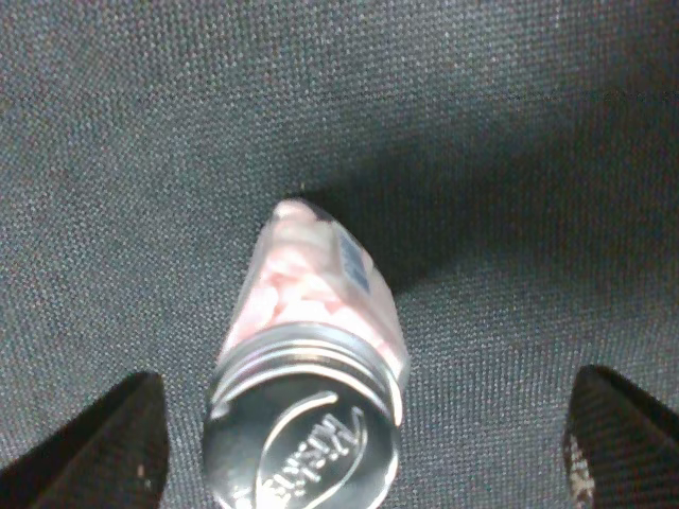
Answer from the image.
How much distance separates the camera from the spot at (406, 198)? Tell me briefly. Roughly 17.3 cm from the viewpoint.
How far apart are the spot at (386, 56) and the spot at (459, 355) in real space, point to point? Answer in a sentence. I'd say 8.6 cm.
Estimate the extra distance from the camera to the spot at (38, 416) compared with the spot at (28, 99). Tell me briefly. Approximately 2.7 cm.
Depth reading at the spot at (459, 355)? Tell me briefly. 18.7 cm from the camera.
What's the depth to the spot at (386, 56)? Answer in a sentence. The spot at (386, 56) sits about 16.1 cm away.
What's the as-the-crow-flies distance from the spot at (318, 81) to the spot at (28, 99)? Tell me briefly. Looks like 7.2 cm.
